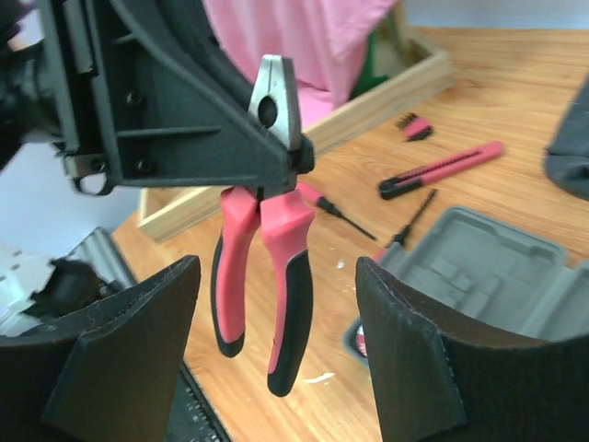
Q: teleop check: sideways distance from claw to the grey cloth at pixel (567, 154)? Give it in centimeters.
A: right: 30.1
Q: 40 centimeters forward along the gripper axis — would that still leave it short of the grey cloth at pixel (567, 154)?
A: No
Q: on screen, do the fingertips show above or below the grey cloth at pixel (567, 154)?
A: Below
